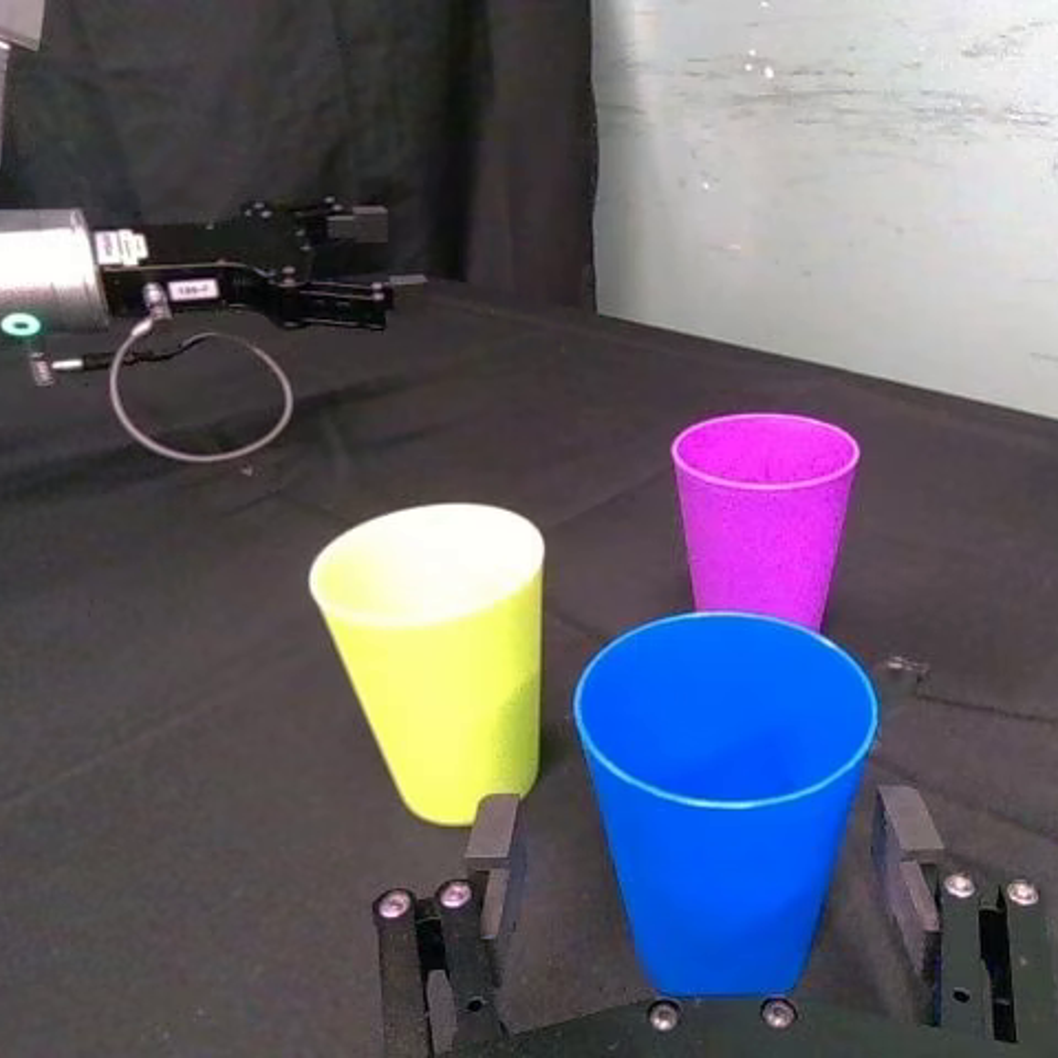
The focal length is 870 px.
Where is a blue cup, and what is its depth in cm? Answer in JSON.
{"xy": [726, 726], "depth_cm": 22.7}
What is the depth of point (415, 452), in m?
0.51
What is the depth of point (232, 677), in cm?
33.0
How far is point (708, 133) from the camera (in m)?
0.93
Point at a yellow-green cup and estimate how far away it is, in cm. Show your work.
Position in the image: (426, 594)
Endpoints: (403, 512), (526, 793)
Size in the image = √((526 - 403)² + (793 - 512)²) = 307 px
Real size ≈ 9.3 cm
Distance = focal length · real size / size in the image = 870 · 9.3 / 307 = 26.4 cm
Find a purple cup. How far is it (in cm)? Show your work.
Position in the image: (746, 567)
Endpoints: (679, 500), (840, 528)
Size in the image = √((840 - 679)² + (528 - 500)²) = 163 px
Real size ≈ 5.4 cm
Distance = focal length · real size / size in the image = 870 · 5.4 / 163 = 28.8 cm
